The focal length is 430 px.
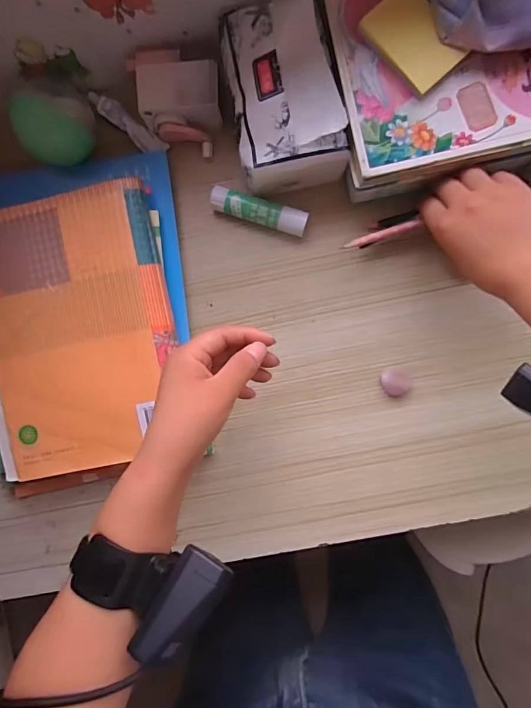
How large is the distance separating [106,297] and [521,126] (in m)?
0.387

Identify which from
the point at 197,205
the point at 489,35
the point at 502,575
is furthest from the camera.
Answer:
the point at 502,575

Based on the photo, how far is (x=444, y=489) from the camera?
1.459 ft

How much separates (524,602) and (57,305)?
4.676 ft

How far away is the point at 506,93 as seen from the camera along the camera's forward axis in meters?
0.354

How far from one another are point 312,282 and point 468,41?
22.3cm

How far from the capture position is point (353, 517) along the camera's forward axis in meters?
0.442

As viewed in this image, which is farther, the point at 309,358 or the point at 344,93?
the point at 309,358

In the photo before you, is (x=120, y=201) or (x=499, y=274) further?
(x=120, y=201)

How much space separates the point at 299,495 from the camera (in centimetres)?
44.2

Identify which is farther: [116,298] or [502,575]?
[502,575]

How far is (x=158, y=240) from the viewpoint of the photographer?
16.52 inches

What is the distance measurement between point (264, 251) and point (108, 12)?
23.6cm

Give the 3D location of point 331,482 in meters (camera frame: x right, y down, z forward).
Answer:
(0.067, 0.131, 0.441)

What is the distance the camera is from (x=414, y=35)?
0.342 metres

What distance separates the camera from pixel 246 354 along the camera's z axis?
31.4 centimetres

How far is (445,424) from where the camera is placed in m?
0.440

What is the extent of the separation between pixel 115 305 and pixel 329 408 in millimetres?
232

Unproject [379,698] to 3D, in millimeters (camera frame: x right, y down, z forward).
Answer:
(104, 314, 394)

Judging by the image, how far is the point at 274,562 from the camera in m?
1.373

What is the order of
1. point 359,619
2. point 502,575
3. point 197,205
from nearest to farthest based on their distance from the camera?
point 197,205 < point 359,619 < point 502,575

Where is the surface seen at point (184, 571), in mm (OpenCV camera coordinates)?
(-53, 140, 278)

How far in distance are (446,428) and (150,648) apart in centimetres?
32.8
